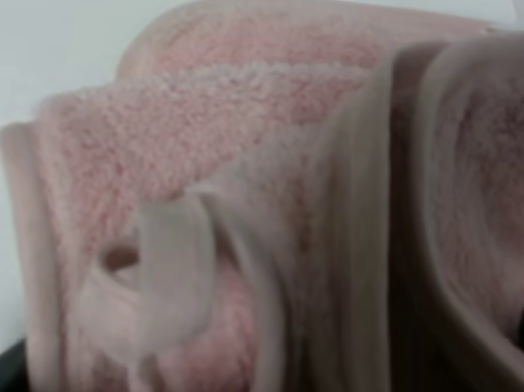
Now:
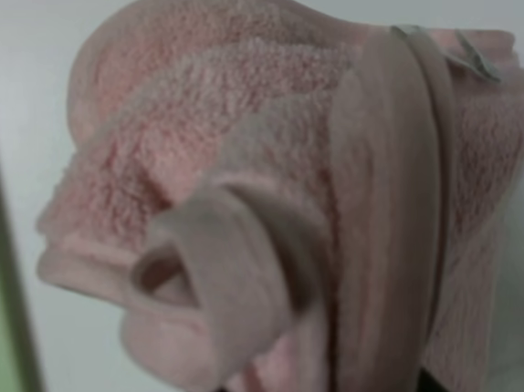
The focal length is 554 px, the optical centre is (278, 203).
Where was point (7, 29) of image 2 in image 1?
out of view
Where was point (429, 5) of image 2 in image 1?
out of view
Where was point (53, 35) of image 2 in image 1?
out of view
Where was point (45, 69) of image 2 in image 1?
out of view
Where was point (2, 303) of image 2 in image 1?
out of view
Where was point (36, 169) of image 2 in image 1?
out of view
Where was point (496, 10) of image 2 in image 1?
out of view
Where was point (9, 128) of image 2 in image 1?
out of view
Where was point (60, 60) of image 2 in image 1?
out of view
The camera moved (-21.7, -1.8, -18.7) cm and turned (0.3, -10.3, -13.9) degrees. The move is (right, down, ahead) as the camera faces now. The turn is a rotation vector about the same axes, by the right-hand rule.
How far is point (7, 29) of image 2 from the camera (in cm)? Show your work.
Same point in image 1: out of view, so can't triangulate
Depth by eye ≈ 26.5 cm
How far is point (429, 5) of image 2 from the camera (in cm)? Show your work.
Same point in image 1: out of view, so can't triangulate
Depth by eye ≈ 29.1 cm
